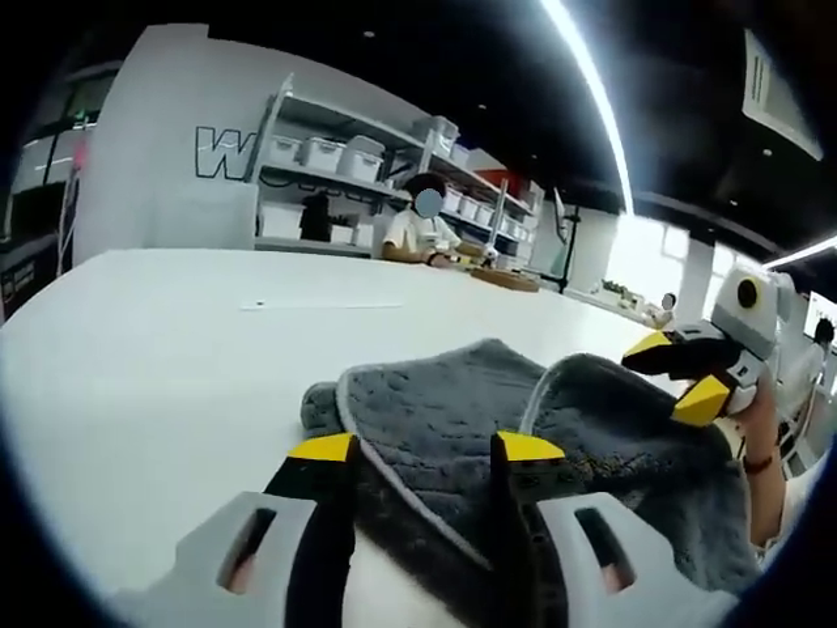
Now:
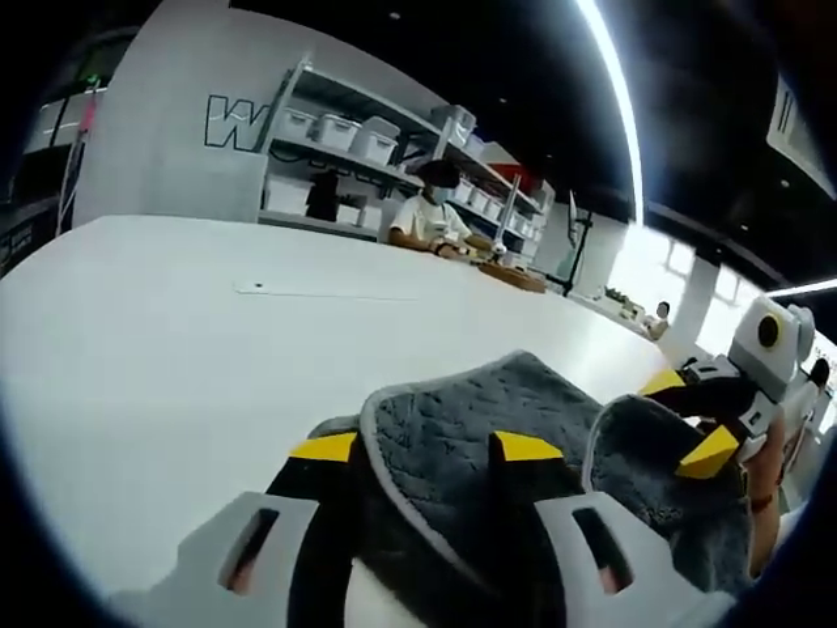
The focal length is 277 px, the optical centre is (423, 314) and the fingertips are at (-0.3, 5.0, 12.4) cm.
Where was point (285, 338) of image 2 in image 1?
[285, 343]
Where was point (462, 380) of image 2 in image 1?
[431, 362]
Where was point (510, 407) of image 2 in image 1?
[479, 384]
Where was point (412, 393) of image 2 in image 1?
[382, 370]
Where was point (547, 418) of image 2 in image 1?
[509, 392]
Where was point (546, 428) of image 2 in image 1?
[508, 401]
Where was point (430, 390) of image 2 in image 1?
[400, 369]
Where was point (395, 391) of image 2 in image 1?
[367, 368]
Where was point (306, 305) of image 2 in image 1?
[303, 317]
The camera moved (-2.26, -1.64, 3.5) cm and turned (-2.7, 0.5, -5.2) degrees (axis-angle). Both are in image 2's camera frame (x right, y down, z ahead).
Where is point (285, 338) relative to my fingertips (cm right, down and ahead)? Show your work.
Match in image 1: (285, 343)
Lens distortion: small
Corrected for the turn = (285, 343) rotated by (2.7, -0.5, 5.2) degrees = (281, 317)
Parallax in y = 317 − 338 = -21 px
Pixels from centre = 317 − 314 = 3 px
Depth = (focal length × move down − pixels from centre × move ahead) / parallax = (277 × (-1.64) − 3 × 3.5) / (-21) = (-454.28 − 10.5) / (-21) = -464.78 / (-21) = 22.1 cm
Right of the camera ≈ -12.1 cm
Down from the camera ≈ 2.1 cm
From the fingertips = (right, down, depth) − fingertips = (-12.1, 2.1, 22.1) − (-0.3, 5.0, 12.4) = (-11.8, -2.9, 9.7) cm
Between the fingers? no
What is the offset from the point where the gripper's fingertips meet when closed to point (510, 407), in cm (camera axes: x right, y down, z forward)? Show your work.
Match in image 1: (479, 384)
Lens distortion: too large to triangulate
Depth by eye ≈ 18.0 cm
Right of the camera ≈ 6.1 cm
Down from the camera ≈ 6.5 cm
From the fingertips = (right, down, depth) − fingertips = (6.1, 6.5, 18.0) − (-0.3, 5.0, 12.4) = (6.4, 1.5, 5.6) cm
Between the fingers? no
